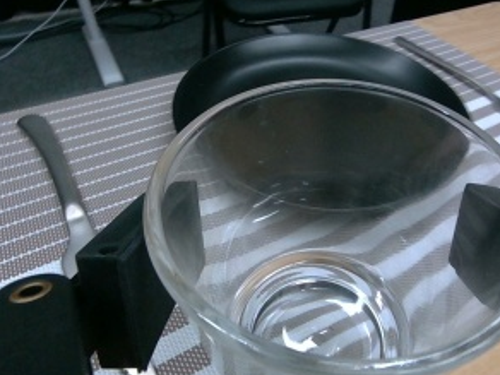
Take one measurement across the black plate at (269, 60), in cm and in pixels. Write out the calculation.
Real span ≈ 20.1 cm
Opposite edges: (178, 84), (432, 72)
Span in the image = √((432 − 178)² + (84 − 72)²) = 254 px
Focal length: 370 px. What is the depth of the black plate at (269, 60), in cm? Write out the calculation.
Depth = focal length × real span ÷ span in the image = 370 × 20.1 ÷ 254 = 29.3 cm
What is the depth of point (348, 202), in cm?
13.2
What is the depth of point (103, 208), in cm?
22.5
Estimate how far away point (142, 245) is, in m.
0.072
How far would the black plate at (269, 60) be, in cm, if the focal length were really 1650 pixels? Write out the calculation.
Depth = focal length × real span ÷ span in the image = 1650 × 20.1 ÷ 254 = 130.6 cm
